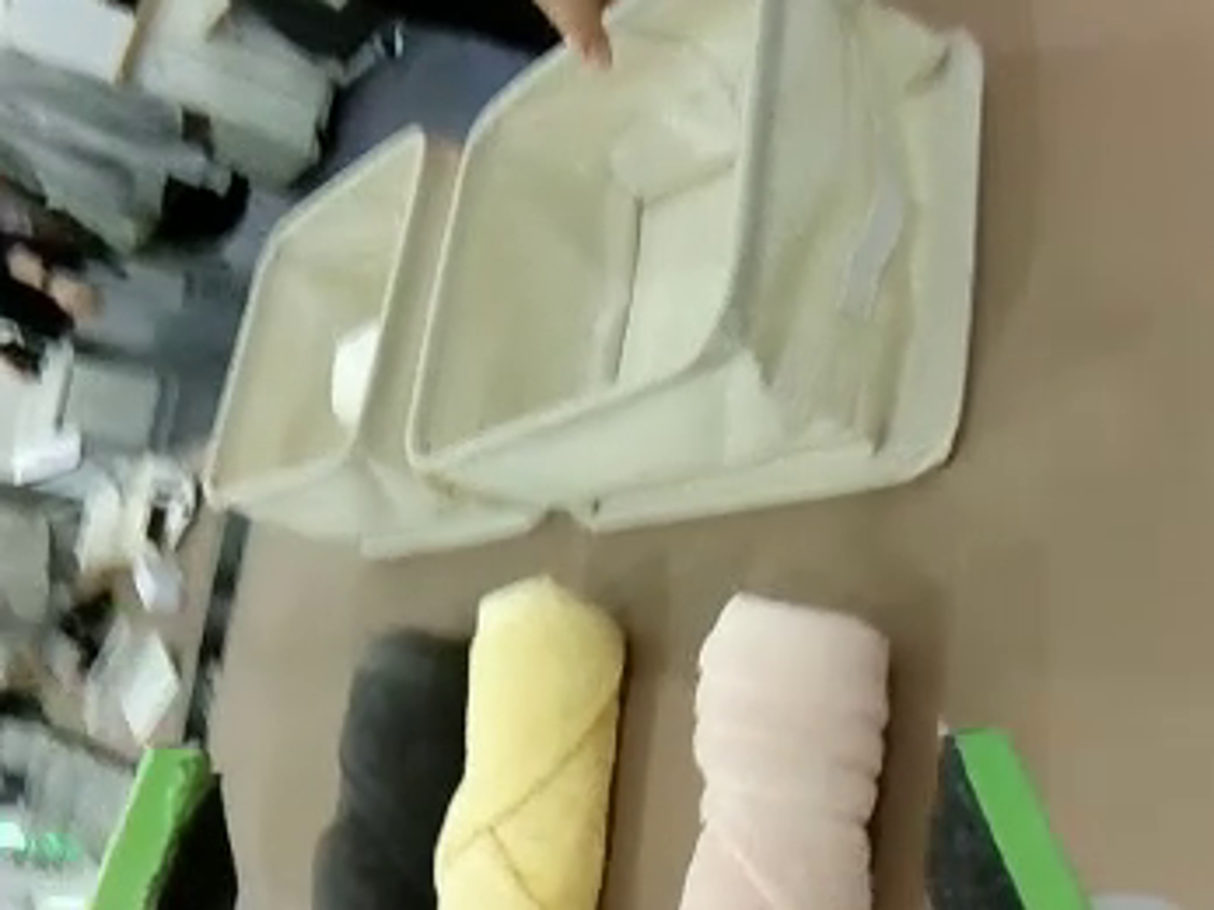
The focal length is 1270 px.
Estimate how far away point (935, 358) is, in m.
0.511
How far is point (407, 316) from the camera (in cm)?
70.4
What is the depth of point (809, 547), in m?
0.561
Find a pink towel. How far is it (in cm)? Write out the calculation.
Pixel: (764, 876)
Opposite edges: (687, 871), (867, 897)
Size in pixels = sqrt((867 - 687)^2 + (897 - 871)^2) = 182 px
Actual size: about 6.9 cm
Distance = focal length * actual size / size in pixels = 1270 * 6.9 / 182 = 48.1 cm
